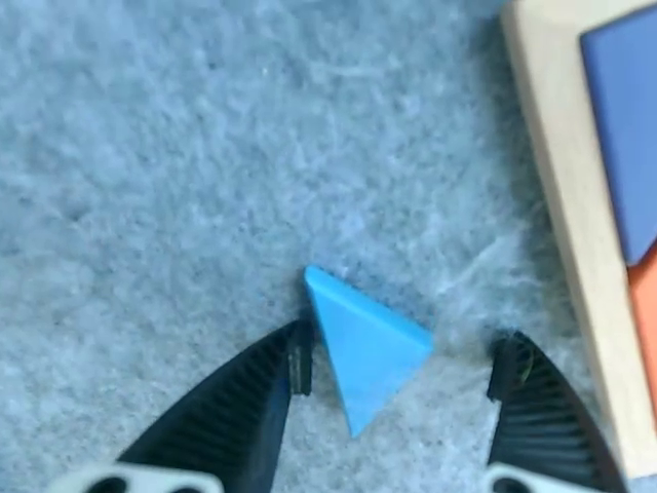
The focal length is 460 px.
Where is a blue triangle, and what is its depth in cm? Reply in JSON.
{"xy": [365, 344], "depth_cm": 10.6}
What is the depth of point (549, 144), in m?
0.09
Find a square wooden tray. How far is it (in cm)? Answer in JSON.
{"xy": [550, 195], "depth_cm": 9.5}
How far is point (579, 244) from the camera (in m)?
0.10
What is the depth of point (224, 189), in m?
0.10
